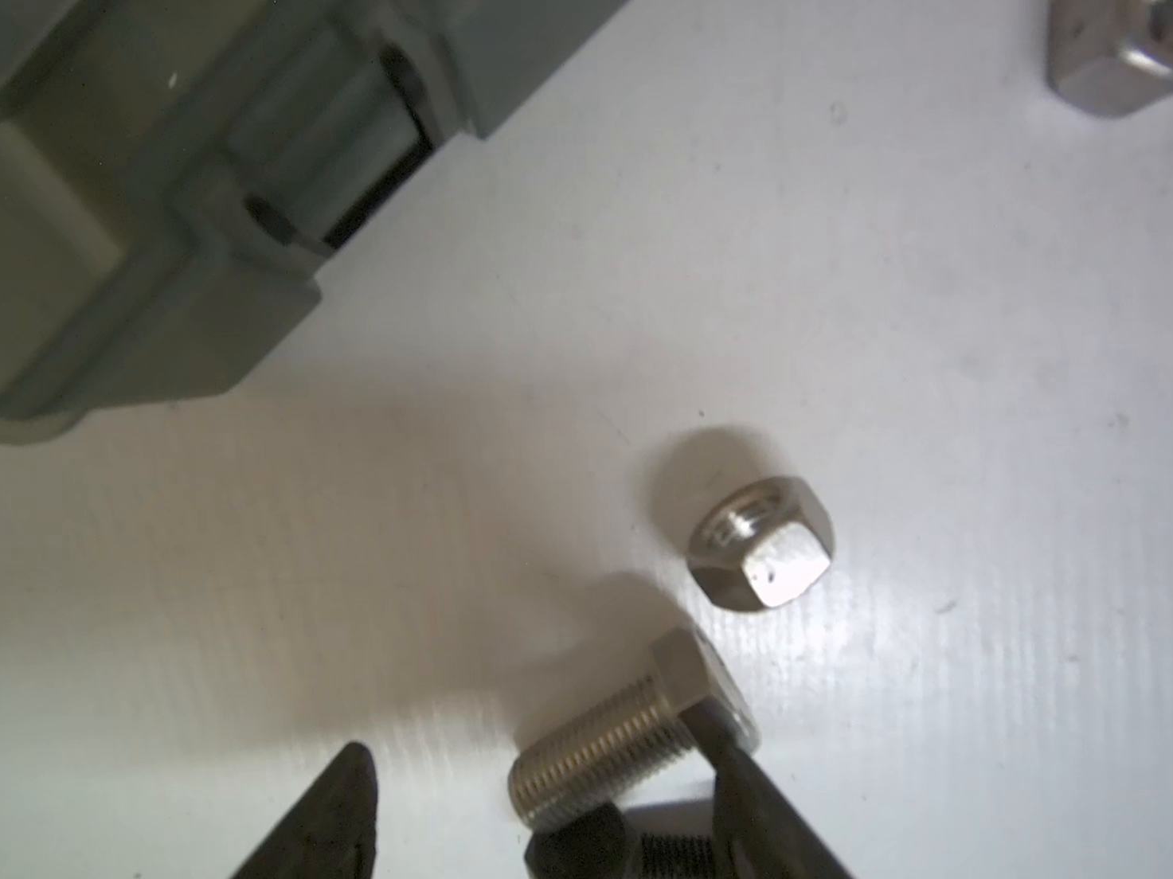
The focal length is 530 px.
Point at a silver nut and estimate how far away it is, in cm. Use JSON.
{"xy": [763, 539], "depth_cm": 8.7}
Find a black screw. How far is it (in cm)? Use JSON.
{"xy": [596, 869], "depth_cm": 10.7}
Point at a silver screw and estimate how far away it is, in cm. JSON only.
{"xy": [596, 746], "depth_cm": 11.1}
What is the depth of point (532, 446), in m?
0.107
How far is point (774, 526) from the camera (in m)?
0.087
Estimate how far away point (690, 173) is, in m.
0.098
